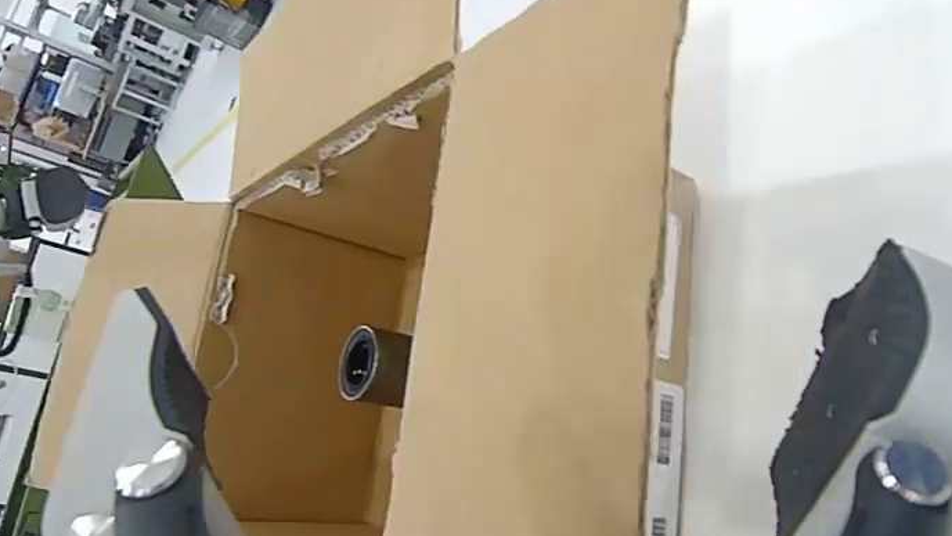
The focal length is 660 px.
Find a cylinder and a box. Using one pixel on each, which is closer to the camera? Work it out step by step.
Cylinder: at (363, 366), depth ~ 45.4 cm
Box: at (552, 243), depth ~ 17.5 cm
Compare the depths: 17.5 < 45.4
Closer: box
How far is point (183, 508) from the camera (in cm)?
7.5
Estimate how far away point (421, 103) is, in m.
0.29
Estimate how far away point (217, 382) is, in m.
0.47
